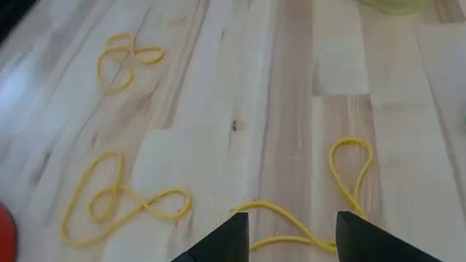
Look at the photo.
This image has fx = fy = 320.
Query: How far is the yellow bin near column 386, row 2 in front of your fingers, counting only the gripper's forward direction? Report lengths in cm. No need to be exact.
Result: 23
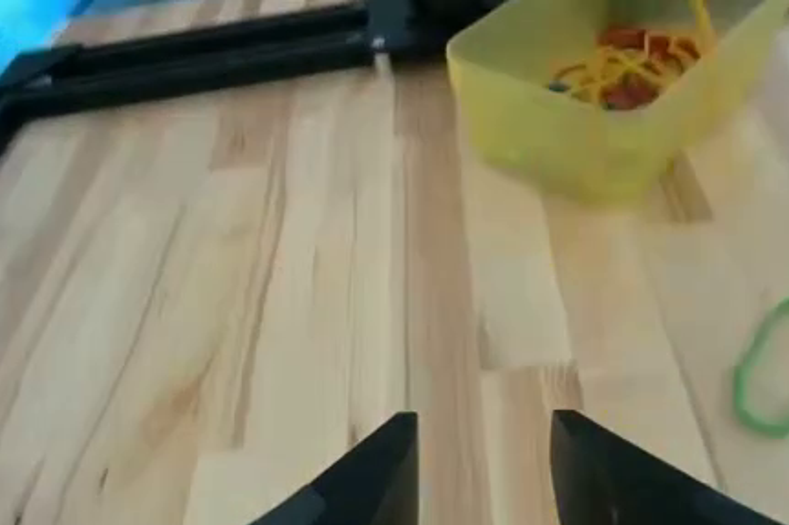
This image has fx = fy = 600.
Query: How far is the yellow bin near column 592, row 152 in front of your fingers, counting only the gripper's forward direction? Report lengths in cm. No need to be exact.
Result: 22
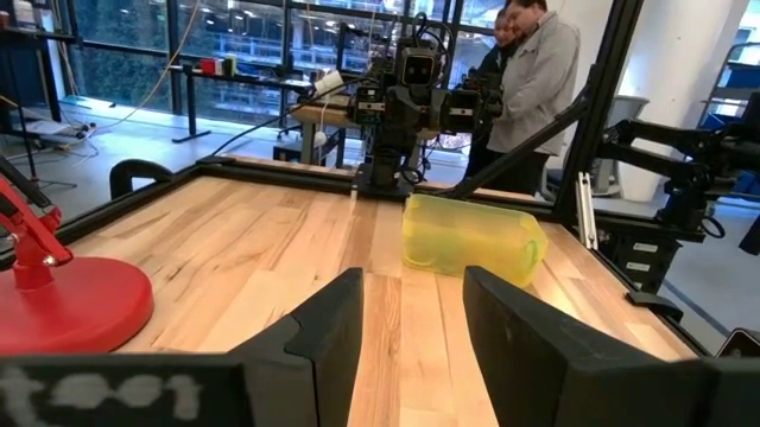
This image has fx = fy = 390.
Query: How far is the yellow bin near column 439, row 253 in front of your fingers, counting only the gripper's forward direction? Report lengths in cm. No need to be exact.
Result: 36
